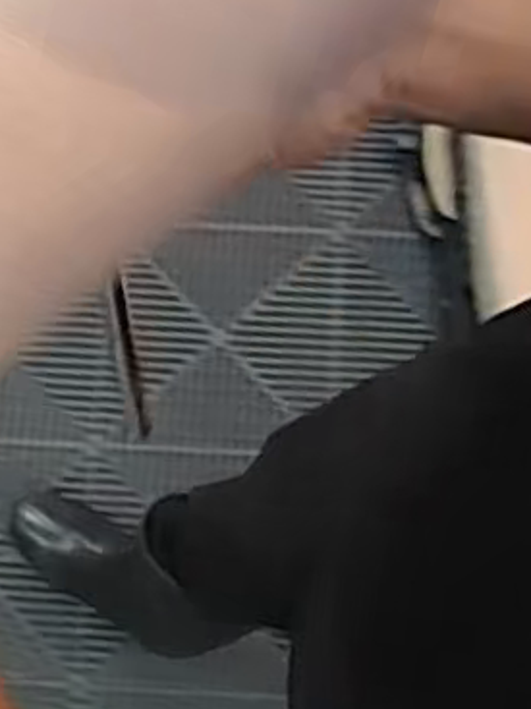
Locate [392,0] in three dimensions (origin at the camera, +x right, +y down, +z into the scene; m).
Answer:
(0.033, -0.092, 0.342)

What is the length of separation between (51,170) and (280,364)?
1.167m

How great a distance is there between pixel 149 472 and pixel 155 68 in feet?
3.618

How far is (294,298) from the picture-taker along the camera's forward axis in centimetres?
143.8

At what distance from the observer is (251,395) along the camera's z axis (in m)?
1.421

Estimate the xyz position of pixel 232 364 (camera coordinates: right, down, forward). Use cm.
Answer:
(-3.8, 1.2, 141.6)

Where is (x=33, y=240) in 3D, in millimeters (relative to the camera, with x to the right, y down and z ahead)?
(-51, -25, 274)

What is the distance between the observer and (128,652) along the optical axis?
1.326m

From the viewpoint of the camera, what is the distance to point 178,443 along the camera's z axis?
4.532 ft

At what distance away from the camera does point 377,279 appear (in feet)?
4.789

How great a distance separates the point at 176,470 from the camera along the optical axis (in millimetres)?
1378

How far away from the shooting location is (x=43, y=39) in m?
0.257

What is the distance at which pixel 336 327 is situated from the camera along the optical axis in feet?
4.782

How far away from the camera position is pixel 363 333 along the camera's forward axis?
146.6cm
